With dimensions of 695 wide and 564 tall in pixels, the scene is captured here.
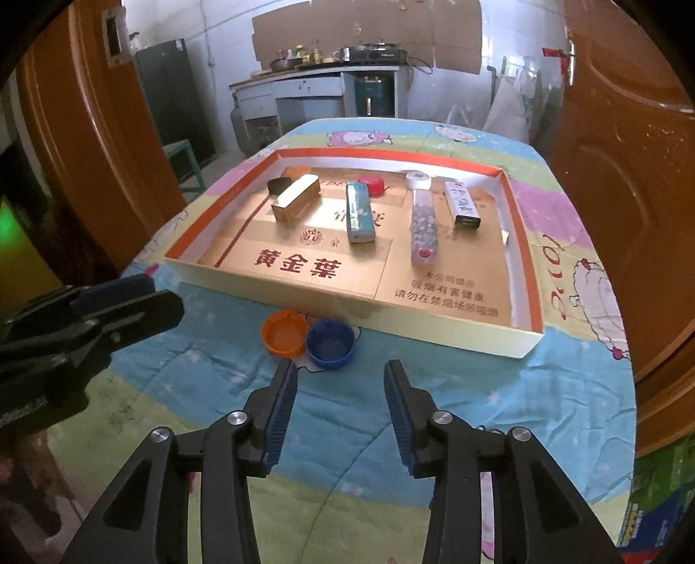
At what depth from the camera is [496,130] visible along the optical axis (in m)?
1.022

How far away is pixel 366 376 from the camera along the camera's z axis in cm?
15.6

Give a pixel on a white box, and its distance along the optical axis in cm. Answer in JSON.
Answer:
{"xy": [461, 204], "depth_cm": 23.2}

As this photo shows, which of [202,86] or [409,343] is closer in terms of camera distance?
[409,343]

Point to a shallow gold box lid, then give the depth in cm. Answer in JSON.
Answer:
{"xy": [452, 329], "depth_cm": 14.6}

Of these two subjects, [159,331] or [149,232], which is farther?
[149,232]

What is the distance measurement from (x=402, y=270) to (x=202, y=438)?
17.7cm

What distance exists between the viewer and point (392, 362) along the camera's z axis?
4.49 inches

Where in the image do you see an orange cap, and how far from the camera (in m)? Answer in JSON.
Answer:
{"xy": [283, 333], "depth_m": 0.173}

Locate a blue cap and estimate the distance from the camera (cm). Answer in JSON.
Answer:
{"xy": [330, 344], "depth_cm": 16.8}

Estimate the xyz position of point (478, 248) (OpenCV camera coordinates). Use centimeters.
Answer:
(11.9, -4.2, 21.2)

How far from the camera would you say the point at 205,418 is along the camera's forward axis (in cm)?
14.6

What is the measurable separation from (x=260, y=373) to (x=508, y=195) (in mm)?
283

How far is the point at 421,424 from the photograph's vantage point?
2.95 inches

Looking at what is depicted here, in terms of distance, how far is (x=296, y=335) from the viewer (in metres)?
0.172

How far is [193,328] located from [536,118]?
5.445 feet

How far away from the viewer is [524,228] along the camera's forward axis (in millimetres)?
181

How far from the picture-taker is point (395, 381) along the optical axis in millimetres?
101

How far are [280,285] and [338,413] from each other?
87 millimetres

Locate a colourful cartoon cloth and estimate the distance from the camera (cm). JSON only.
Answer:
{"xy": [348, 434], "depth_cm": 13.6}

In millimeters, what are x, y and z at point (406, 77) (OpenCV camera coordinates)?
(416, -1431, 1273)

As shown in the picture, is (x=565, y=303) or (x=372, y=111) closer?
(x=565, y=303)

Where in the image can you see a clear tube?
(422, 227)
